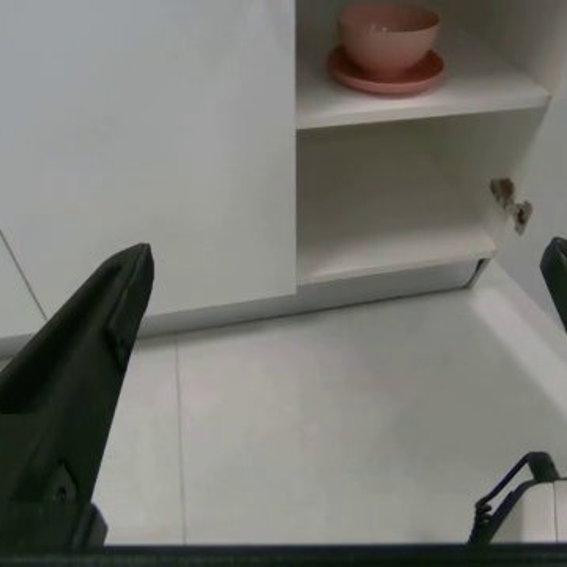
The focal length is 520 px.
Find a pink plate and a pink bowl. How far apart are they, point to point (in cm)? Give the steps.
Pink plate: at (422, 76), depth ~ 66.2 cm
Pink bowl: at (381, 38), depth ~ 62.7 cm
Offset in the image plane ~ 6.6 cm
Depth offset = 66.2 - 62.7 = 3.5 cm
Total distance = sqrt(offset in the image plane**2 + depth offset**2) = sqrt(6.6**2 + 3.5**2) = 7.5 cm
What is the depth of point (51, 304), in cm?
69.2
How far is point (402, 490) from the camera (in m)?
0.679
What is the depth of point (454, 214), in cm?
89.7
